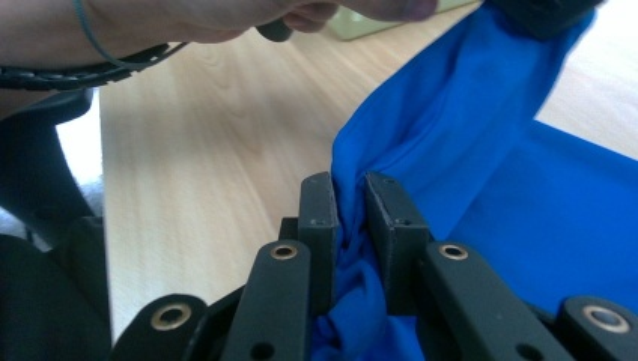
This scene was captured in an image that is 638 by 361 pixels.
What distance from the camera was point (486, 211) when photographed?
174 millimetres

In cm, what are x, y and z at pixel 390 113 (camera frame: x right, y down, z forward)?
(2.9, -2.7, 13.2)

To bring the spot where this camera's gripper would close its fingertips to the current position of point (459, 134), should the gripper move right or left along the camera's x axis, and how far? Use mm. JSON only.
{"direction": "right", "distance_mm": 48}

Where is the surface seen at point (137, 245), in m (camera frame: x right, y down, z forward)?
(-0.100, 0.036, 0.181)

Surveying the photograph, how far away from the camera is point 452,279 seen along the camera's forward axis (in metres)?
0.06

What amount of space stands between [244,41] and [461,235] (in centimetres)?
25.4

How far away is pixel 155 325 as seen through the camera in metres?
0.05

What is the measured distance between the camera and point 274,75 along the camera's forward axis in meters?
0.27

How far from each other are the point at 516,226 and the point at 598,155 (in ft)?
0.24

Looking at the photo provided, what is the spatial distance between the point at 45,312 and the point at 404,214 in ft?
0.83

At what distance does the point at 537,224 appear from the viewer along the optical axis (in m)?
0.17

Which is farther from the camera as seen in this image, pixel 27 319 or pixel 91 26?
pixel 27 319

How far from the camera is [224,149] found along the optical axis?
0.726 ft

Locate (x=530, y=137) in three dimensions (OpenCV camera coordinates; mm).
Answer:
(134, -28, 204)

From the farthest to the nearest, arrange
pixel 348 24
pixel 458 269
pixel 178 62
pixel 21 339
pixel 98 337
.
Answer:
pixel 178 62
pixel 348 24
pixel 98 337
pixel 21 339
pixel 458 269

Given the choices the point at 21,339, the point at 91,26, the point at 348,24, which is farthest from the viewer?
the point at 348,24

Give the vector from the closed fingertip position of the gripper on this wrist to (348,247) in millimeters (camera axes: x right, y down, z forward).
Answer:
(0, 11, -20)

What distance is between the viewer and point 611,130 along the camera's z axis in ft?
0.67

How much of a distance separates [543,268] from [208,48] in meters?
0.30

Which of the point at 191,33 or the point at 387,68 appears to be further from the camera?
the point at 387,68

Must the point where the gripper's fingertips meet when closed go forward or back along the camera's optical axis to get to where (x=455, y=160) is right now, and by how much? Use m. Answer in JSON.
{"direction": "forward", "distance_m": 0.021}

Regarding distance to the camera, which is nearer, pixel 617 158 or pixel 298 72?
pixel 617 158

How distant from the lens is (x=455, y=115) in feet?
0.42

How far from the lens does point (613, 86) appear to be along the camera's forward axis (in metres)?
0.23

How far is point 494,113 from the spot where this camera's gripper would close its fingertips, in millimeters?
77

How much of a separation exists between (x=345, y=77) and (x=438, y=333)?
0.22m

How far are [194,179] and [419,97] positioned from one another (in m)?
0.14
